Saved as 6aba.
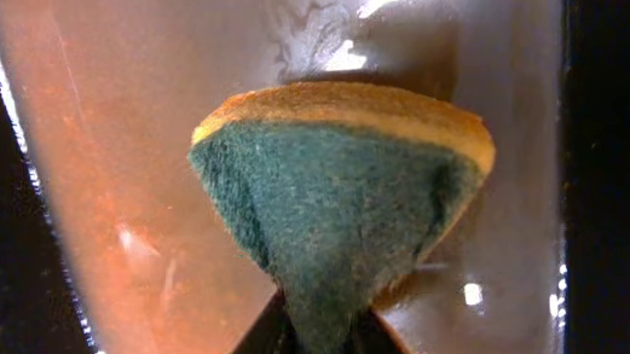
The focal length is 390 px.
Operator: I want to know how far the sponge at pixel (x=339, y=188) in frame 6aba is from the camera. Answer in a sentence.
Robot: The camera's distance to the sponge at pixel (x=339, y=188) in frame 6aba comes out to 7.8 cm.
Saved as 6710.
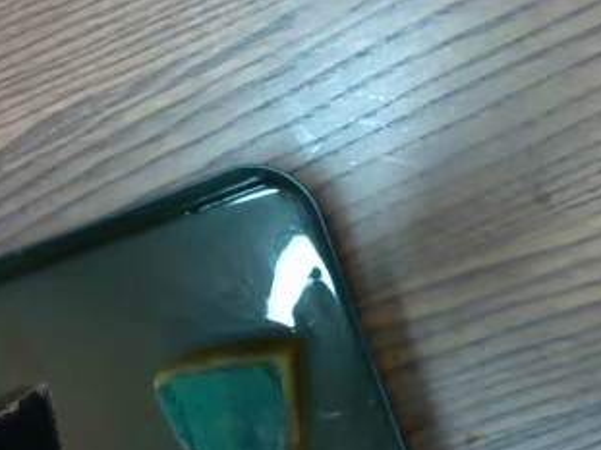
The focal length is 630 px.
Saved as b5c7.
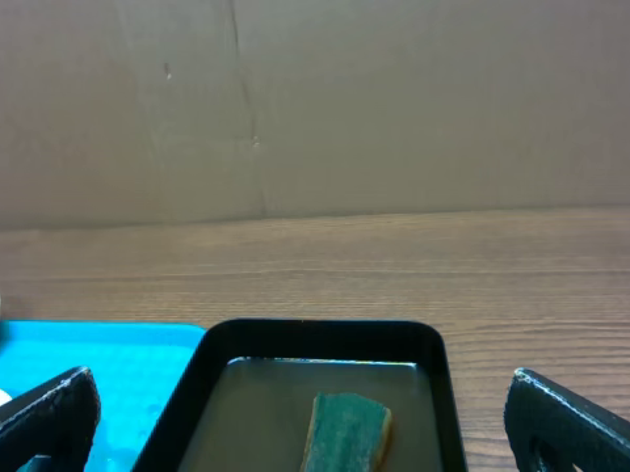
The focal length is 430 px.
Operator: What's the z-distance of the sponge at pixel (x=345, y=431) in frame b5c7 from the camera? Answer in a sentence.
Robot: Seen from the camera, the sponge at pixel (x=345, y=431) in frame b5c7 lies at a depth of 26.3 cm.
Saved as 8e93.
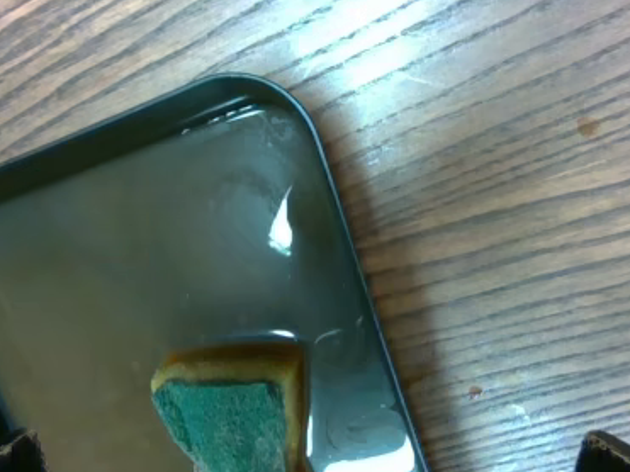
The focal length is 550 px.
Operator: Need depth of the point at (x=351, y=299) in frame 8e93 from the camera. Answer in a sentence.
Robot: From where the picture was taken, the point at (x=351, y=299) in frame 8e93 is about 20.5 cm away.
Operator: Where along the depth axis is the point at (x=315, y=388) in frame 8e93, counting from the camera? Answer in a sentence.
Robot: The point at (x=315, y=388) in frame 8e93 is at a depth of 21.6 cm.
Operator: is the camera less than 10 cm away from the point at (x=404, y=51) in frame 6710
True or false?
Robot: false
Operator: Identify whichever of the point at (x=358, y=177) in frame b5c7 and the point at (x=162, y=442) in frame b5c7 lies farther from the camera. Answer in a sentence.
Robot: Ranking the point at (x=358, y=177) in frame b5c7 and the point at (x=162, y=442) in frame b5c7 by depth, the farther comes out as the point at (x=358, y=177) in frame b5c7.
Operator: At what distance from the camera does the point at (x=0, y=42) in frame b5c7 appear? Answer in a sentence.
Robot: The camera is separated from the point at (x=0, y=42) in frame b5c7 by 56.9 cm.
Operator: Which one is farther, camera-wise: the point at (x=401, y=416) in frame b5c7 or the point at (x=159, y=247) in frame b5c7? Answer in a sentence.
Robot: Between the point at (x=159, y=247) in frame b5c7 and the point at (x=401, y=416) in frame b5c7, the one that lies farther from the camera is the point at (x=159, y=247) in frame b5c7.
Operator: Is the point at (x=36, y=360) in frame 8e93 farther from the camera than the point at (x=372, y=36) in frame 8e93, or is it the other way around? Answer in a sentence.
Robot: Between the point at (x=36, y=360) in frame 8e93 and the point at (x=372, y=36) in frame 8e93, the more distant from the lens is the point at (x=36, y=360) in frame 8e93.
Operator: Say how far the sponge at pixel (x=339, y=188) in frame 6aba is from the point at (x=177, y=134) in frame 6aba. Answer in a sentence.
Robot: In the real scene, the sponge at pixel (x=339, y=188) in frame 6aba and the point at (x=177, y=134) in frame 6aba are separated by 6.9 cm, point to point.
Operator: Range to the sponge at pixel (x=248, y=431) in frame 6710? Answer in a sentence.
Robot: The distance between the lens and the sponge at pixel (x=248, y=431) in frame 6710 is 24.2 cm.
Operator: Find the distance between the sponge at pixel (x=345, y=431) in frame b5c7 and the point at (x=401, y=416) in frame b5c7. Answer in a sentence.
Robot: The distance from the sponge at pixel (x=345, y=431) in frame b5c7 to the point at (x=401, y=416) in frame b5c7 is 5.8 cm.
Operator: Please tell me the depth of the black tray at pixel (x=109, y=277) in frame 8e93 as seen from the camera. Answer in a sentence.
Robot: The black tray at pixel (x=109, y=277) in frame 8e93 has a depth from the camera of 21.6 cm.
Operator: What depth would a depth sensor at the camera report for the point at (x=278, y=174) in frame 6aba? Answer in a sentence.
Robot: The point at (x=278, y=174) in frame 6aba lies at roughly 8.1 cm from the camera.
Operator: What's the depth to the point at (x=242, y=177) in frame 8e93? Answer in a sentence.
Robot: The point at (x=242, y=177) in frame 8e93 has a depth from the camera of 19.9 cm.
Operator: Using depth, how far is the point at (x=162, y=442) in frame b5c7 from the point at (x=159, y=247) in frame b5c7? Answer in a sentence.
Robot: In the real scene, the point at (x=162, y=442) in frame b5c7 and the point at (x=159, y=247) in frame b5c7 are separated by 36.7 cm, point to point.
